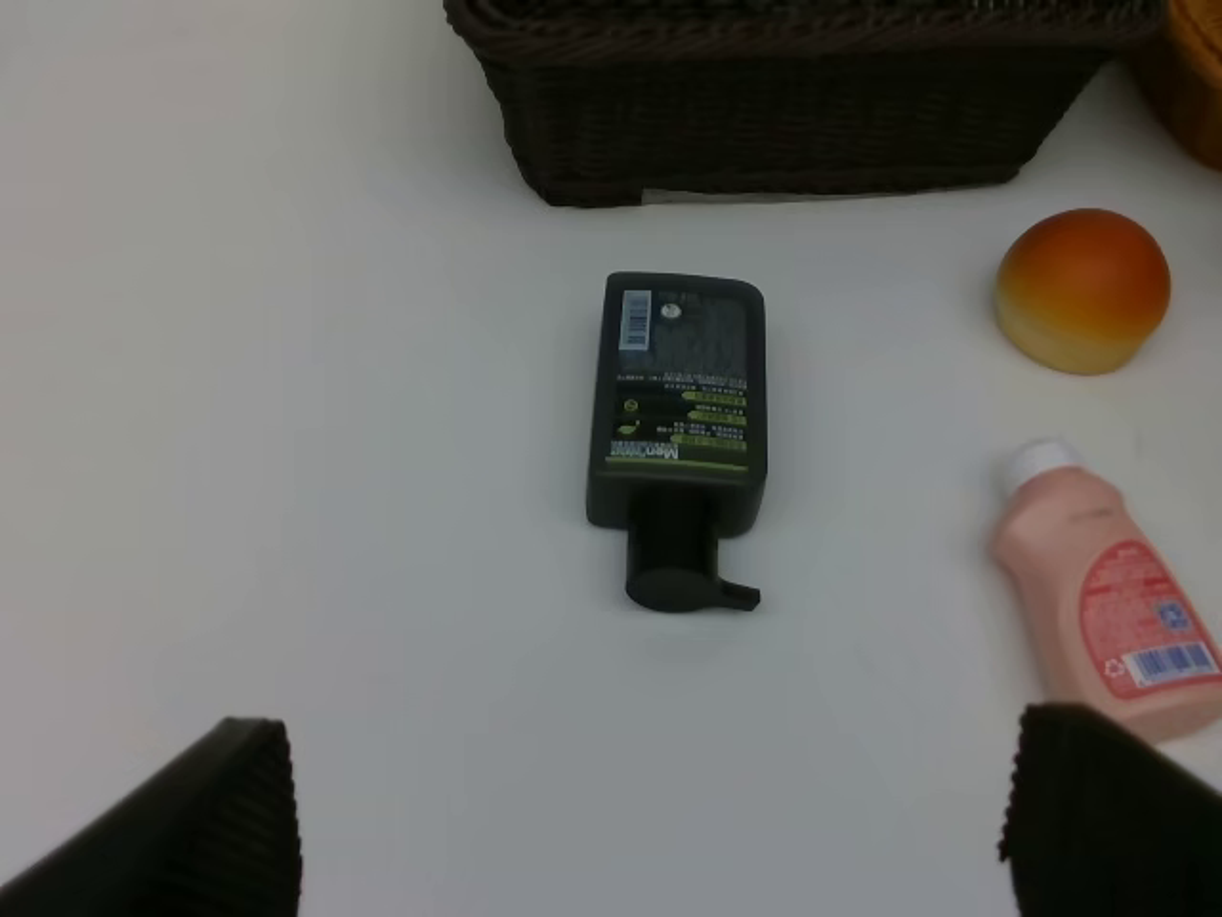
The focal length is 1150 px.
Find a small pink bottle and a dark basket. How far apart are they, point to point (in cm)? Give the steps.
Small pink bottle: at (1127, 648), depth ~ 37.4 cm
Dark basket: at (631, 96), depth ~ 46.9 cm
Difference in the image plane ~ 26.1 cm
Depth difference = 46.9 - 37.4 = 9.5 cm
Total distance = sqrt(difference in the image plane**2 + depth difference**2) = sqrt(26.1**2 + 9.5**2) = 27.8 cm
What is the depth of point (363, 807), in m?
0.366
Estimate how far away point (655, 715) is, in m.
0.389
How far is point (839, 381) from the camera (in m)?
0.478
